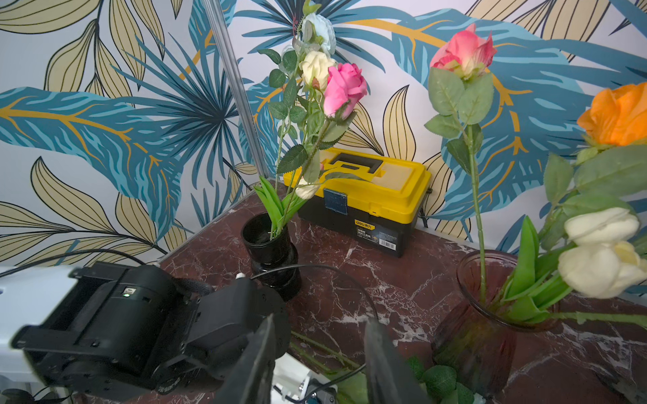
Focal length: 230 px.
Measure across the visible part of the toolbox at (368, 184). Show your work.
Physical size: about 21.2 cm
Endpoints: (350, 235), (379, 156)
Size in pixels = sqrt((379 - 350)^2 + (235 - 156)^2) = 84 px
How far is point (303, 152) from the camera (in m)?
0.314
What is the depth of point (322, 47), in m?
0.439
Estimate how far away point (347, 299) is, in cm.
51.0
